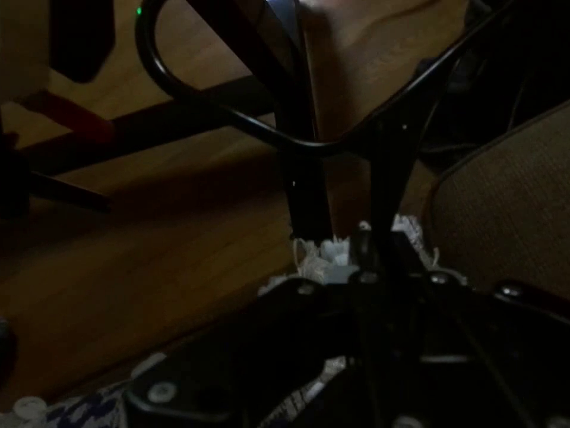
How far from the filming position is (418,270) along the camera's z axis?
13.5 cm

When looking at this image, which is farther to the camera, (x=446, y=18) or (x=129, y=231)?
(x=129, y=231)

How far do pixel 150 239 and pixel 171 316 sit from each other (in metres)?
0.193

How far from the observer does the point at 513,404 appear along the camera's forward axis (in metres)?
0.073

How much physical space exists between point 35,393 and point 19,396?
0.054 meters

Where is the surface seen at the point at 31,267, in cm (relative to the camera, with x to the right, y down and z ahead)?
(-67.1, 14.3, 117.9)

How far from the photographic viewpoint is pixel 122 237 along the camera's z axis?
1089 mm

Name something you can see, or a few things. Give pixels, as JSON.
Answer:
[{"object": "black coat hanger", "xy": [390, 148]}]

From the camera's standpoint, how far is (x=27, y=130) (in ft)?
4.126

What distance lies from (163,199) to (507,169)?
84.9 cm

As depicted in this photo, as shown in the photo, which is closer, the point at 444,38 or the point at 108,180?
the point at 444,38

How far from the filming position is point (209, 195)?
3.332 feet

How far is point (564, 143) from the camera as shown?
34.7cm

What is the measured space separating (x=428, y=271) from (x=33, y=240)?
128.3 cm

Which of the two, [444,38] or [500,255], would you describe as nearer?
[500,255]

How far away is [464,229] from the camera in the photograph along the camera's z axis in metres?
0.368

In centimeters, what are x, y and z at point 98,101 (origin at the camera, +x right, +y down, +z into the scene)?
(-49.8, -30.0, 118.7)

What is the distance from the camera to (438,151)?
803mm
